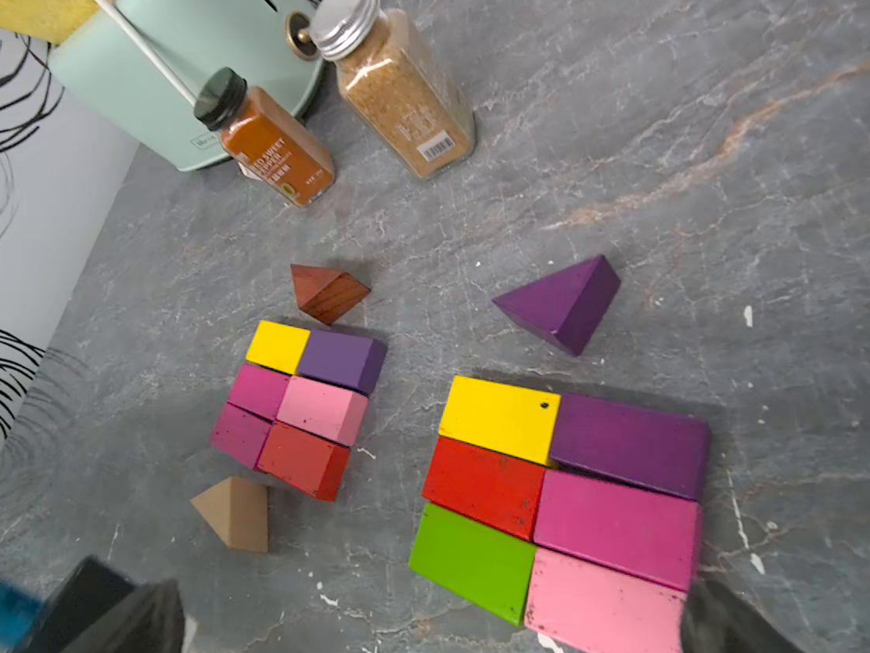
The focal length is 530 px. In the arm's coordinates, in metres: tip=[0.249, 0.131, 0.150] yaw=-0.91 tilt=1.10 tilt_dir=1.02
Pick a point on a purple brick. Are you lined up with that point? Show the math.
Purple brick: at (632, 445)
Going straight down, the gripper lands at: (642, 622)
Gap right in the image: about 0.007 m
Gap up in the image: about 0.059 m
Image right, in the arm's axes = (cos(yaw), sin(yaw)) = (cos(-0.91), sin(-0.91)) = (0.614, -0.790)
Image up, in the arm's axes = (-sin(yaw), cos(yaw)) = (0.790, 0.614)
Move = gap right * image right + gap up * image up = 0.007 * (0.614, -0.790) + 0.059 * (0.790, 0.614) = (0.051, 0.031) m
New position = tip + move = (0.249, 0.131) + (0.051, 0.031) = (0.300, 0.162) m
Distance to move = sqrt(0.051^2 + 0.031^2) = 0.060 m
Lined up (within 0.02 m)? 0.060 >= 0.02, so no
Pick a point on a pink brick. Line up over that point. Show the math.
Pink brick: at (596, 608)
Going straight down, the gripper lands at: (642, 622)
Gap right in the image: about -0.016 m
Gap up in the image: about 0.005 m
Image right, in the arm's axes = (cos(yaw), sin(yaw)) = (cos(-0.91), sin(-0.91)) = (0.614, -0.790)
Image up, in the arm's axes = (-sin(yaw), cos(yaw)) = (0.790, 0.614)
Move = gap right * image right + gap up * image up = -0.016 * (0.614, -0.790) + 0.005 * (0.790, 0.614) = (-0.006, 0.016) m
New position = tip + move = (0.249, 0.131) + (-0.006, 0.016) = (0.243, 0.147) m
Distance to move = sqrt((-0.006)^2 + 0.016^2) = 0.017 m
Lined up before the move (within 0.02 m)? 0.017 < 0.02, so yes
